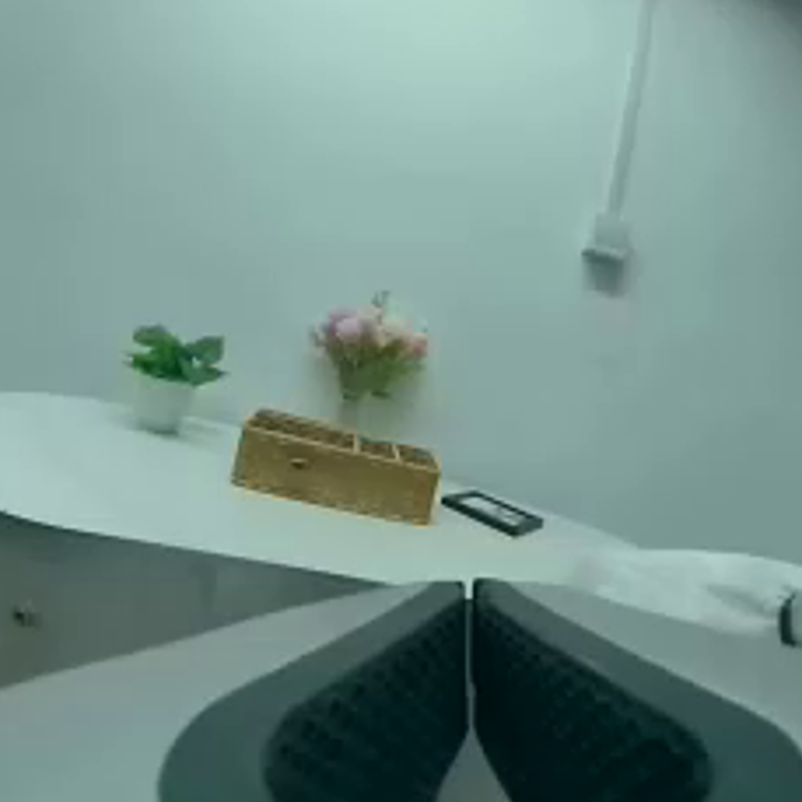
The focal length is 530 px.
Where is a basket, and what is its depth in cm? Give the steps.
Location: (302, 460)
Endpoints: (238, 444), (435, 493)
Span in the image = sqrt((435 - 238)^2 + (493 - 444)^2) = 203 px
Real span: about 32.0 cm
Distance = focal length * real span / span in the image = 530 * 32.0 / 203 = 83.5 cm
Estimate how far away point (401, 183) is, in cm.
116.6
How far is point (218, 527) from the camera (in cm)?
61.3
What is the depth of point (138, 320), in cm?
108.7
